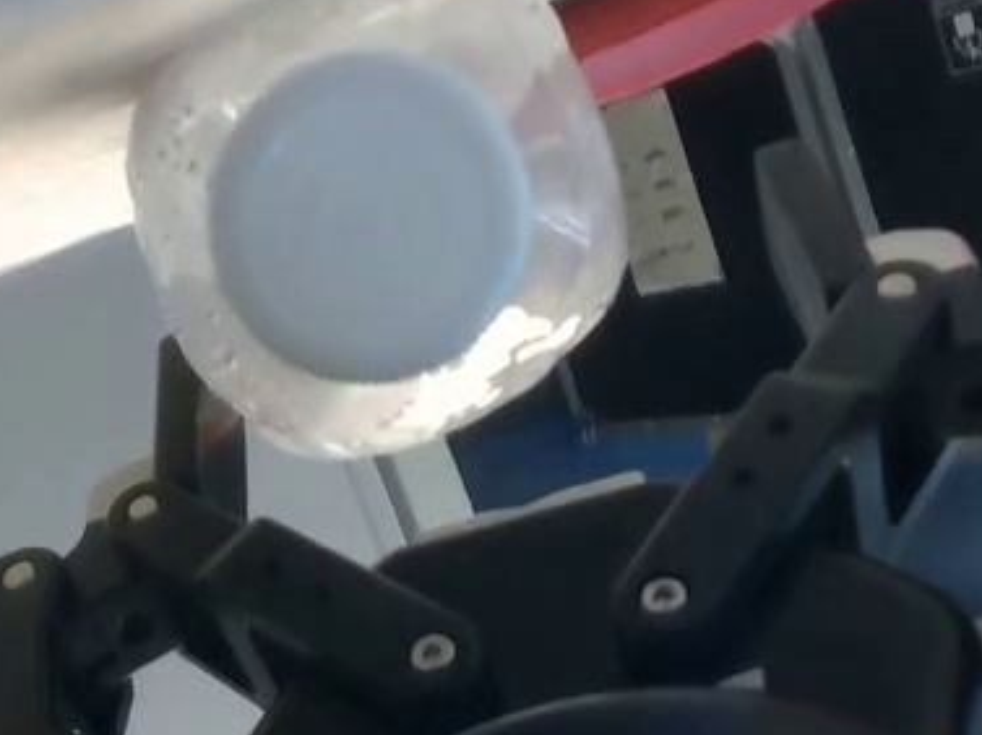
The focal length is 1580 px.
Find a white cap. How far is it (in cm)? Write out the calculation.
Location: (368, 186)
Edges: (371, 53), (371, 381)
Size in pixels = 381 − 53 = 328 px
Real size ≈ 3.0 cm
Depth = focal length × real size / size in pixels = 1580 × 3.0 / 328 = 14.5 cm
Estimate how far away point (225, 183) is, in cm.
14.8
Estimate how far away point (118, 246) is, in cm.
124.8
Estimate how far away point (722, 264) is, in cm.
245.1
